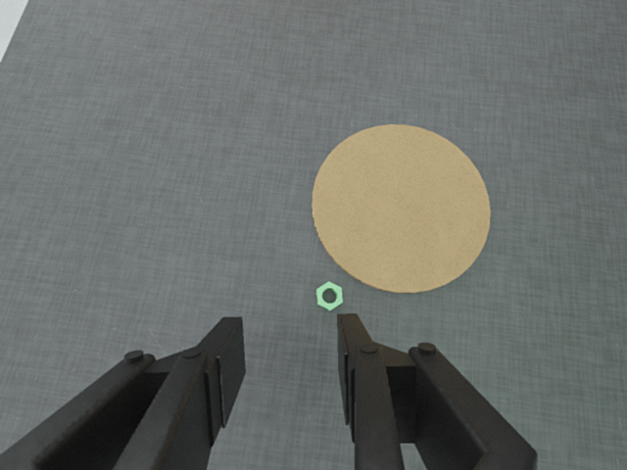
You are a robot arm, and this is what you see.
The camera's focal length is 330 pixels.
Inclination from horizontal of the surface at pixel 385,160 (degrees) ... 0
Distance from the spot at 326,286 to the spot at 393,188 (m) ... 0.07
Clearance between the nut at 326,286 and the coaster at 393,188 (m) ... 0.01
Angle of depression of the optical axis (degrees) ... 75
